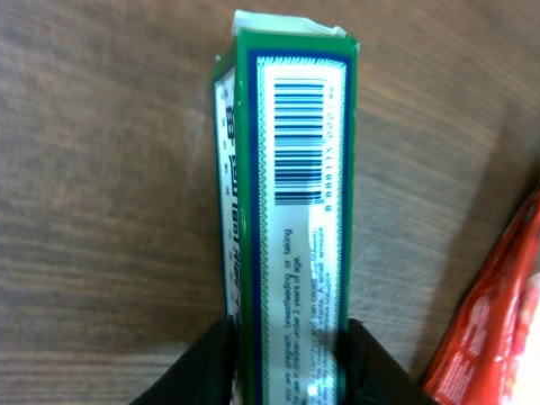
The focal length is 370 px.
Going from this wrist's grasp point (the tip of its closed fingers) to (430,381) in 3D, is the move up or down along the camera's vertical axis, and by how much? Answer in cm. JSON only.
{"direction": "down", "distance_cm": 3.8}

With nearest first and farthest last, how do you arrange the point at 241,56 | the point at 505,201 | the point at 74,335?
the point at 241,56 → the point at 74,335 → the point at 505,201

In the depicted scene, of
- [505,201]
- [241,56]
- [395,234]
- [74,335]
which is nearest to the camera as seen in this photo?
[241,56]

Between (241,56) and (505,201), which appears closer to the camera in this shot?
(241,56)

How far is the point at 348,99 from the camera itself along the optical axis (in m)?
0.070

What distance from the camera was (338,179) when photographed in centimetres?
7.3

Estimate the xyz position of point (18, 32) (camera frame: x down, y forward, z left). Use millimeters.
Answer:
(-35, 77, 51)

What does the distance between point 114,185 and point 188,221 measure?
0.066ft

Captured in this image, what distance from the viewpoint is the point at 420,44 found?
12.2 centimetres

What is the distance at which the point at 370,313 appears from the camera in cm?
12.9

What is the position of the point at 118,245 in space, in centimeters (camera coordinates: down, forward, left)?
(1.1, 9.1, 3.7)

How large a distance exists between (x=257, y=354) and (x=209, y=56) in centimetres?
7.2

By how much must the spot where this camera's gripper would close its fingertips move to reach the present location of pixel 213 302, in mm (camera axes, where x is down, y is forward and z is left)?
(-7, 8, 20)

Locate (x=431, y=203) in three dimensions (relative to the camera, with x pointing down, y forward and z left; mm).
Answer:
(0, 135, -61)

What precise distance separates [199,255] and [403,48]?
0.306 ft

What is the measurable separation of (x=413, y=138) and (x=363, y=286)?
55 millimetres

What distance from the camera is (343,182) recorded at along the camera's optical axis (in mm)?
74

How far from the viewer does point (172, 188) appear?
3.70 inches

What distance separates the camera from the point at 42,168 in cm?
8.2

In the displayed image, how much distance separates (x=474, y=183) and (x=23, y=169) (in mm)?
150

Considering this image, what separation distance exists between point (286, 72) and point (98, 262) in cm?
6.3

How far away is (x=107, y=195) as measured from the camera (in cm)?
8.8

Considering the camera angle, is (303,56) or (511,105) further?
(511,105)

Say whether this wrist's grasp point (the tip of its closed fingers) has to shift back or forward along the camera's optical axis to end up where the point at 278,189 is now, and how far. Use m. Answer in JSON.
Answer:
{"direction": "back", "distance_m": 0.024}

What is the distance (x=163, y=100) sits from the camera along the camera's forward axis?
9.0 centimetres

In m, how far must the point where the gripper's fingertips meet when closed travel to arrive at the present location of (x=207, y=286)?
0.025
